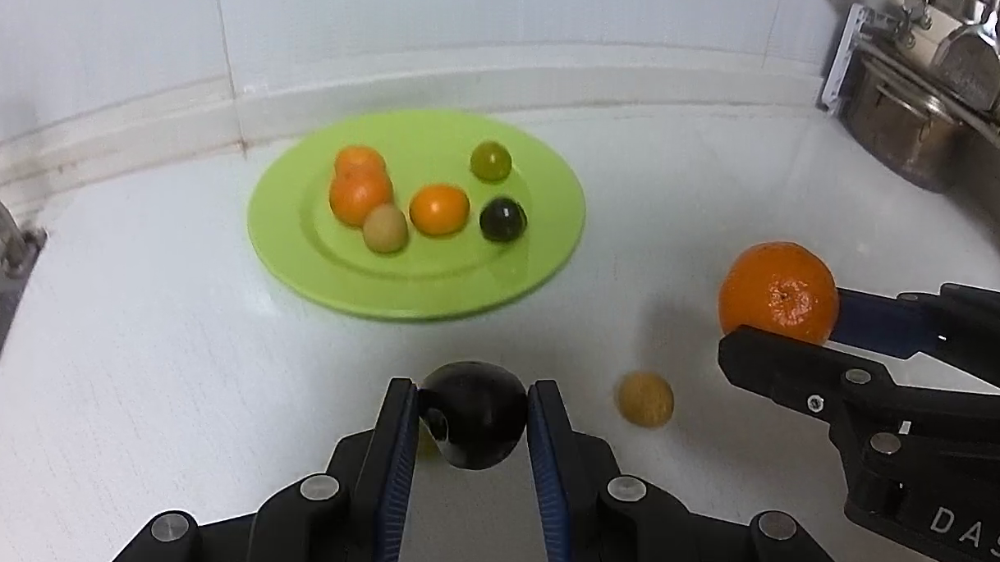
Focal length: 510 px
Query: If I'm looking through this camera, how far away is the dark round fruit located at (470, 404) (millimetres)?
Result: 112 millimetres.
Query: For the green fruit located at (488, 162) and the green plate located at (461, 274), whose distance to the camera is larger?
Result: The green fruit.
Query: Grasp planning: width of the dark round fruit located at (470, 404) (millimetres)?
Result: 25 millimetres.
